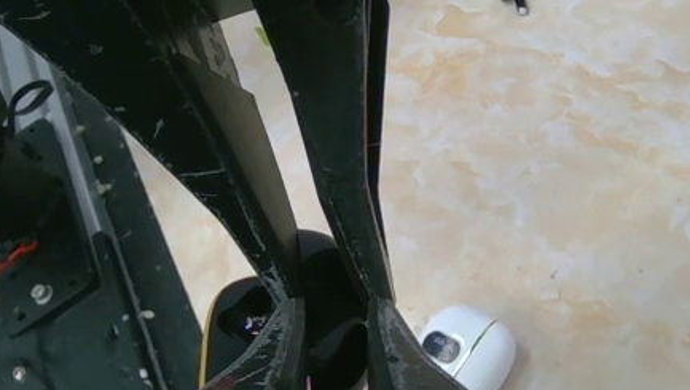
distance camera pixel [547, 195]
Depth: 0.368 m.
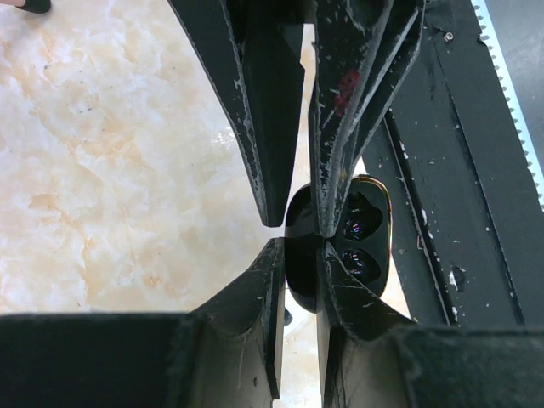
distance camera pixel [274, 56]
Depth: 0.109 m.
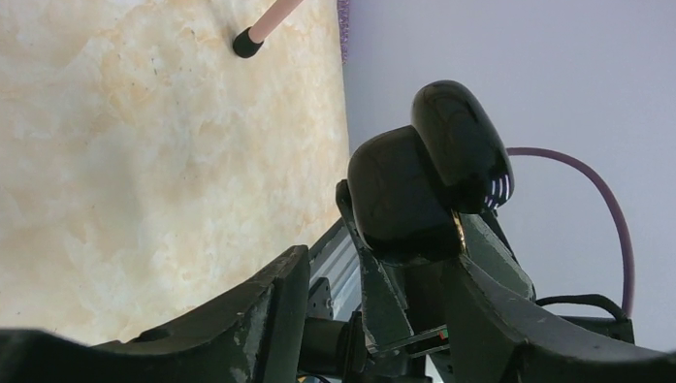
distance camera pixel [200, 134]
Depth: 0.339 m.
